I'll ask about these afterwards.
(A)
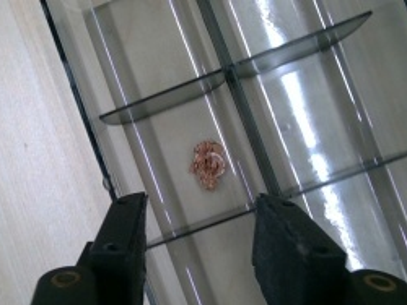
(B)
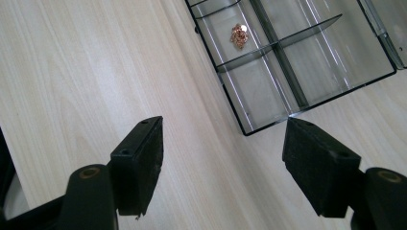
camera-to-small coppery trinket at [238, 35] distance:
0.20 metres.
